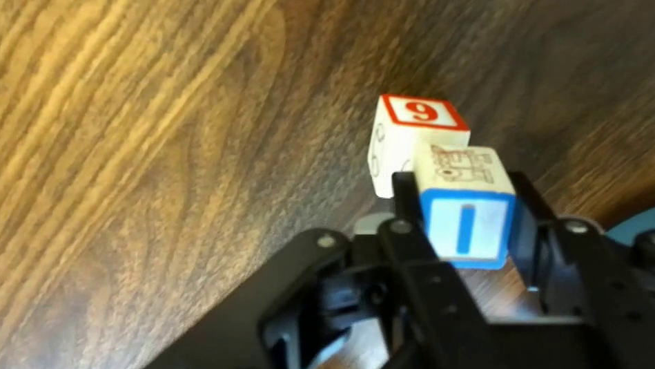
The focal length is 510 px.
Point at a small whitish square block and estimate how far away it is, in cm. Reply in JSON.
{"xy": [414, 119], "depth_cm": 18.6}
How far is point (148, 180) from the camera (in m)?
0.21
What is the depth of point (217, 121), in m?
0.20
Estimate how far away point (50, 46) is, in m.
0.18
